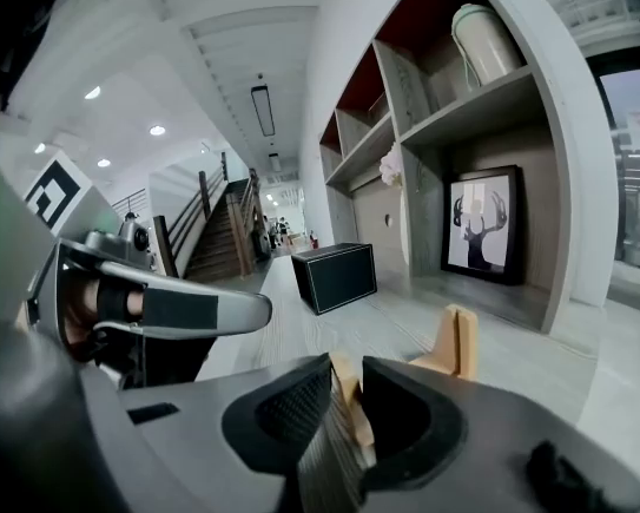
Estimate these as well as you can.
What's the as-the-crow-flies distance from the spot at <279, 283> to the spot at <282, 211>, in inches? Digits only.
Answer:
159.9
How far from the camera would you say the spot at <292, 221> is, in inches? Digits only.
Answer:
168.5
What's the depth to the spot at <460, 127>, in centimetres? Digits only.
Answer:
19.7
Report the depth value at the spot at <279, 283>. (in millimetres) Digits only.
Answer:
464
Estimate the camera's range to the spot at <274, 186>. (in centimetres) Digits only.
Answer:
413.6
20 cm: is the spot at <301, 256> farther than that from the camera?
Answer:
yes
